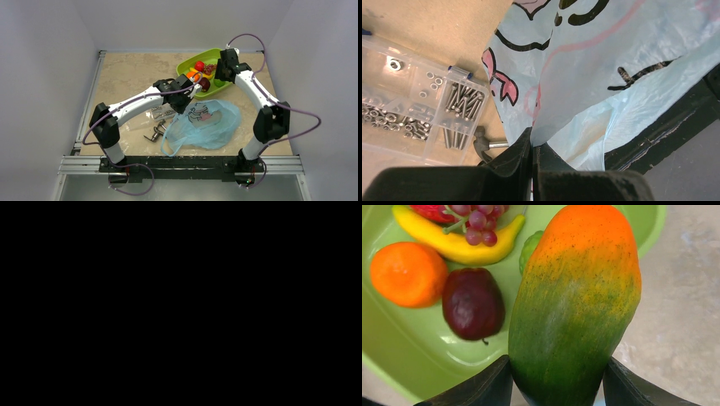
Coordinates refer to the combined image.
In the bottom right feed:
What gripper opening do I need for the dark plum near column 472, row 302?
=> 6.4 centimeters
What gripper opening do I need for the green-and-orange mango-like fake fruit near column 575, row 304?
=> 5.4 centimeters
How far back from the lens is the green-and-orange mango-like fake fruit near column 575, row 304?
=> 10.2 centimeters
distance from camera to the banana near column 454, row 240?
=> 28.8 centimeters
